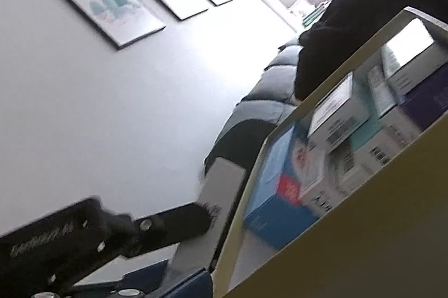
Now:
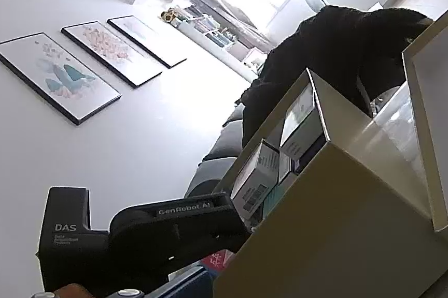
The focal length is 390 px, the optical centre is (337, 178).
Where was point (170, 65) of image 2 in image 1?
[217, 4]
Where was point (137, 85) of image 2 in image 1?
[181, 19]
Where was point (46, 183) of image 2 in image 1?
[80, 105]
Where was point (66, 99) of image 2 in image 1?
[109, 24]
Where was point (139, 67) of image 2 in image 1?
[185, 1]
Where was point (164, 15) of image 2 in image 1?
out of view
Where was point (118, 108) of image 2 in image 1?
[160, 39]
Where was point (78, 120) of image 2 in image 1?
[119, 46]
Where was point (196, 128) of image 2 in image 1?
[237, 68]
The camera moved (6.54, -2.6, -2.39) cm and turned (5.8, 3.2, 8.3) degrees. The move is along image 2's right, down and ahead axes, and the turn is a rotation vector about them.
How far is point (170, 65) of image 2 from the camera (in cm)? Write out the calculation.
In image 1: (217, 4)
Lens distortion: too large to triangulate
Estimated depth ≈ 270.7 cm
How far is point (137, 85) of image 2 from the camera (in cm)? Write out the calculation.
In image 1: (181, 19)
Lens distortion: too large to triangulate
Estimated depth ≈ 211.9 cm
